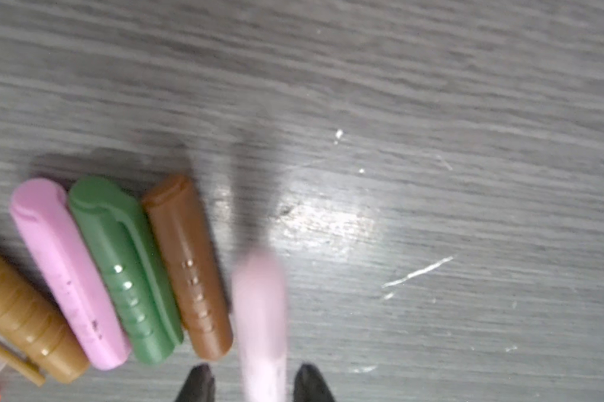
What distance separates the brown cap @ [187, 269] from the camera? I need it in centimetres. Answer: The brown cap @ [187, 269] sits about 10.3 cm away.
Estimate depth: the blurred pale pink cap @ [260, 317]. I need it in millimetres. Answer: I'd estimate 119 mm.
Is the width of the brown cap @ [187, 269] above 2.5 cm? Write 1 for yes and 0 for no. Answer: 0
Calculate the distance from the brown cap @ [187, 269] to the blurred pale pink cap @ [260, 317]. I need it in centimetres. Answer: They're about 3.1 cm apart.
